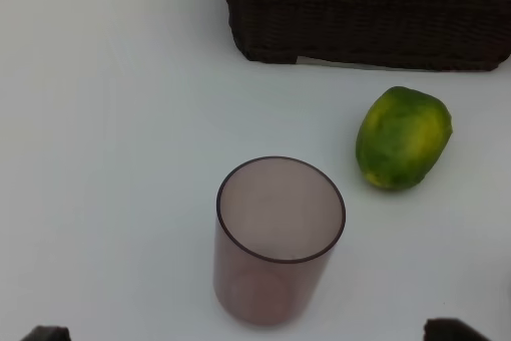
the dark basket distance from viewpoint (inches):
19
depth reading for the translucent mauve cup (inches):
15
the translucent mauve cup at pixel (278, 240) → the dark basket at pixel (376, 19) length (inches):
8
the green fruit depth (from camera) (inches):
17
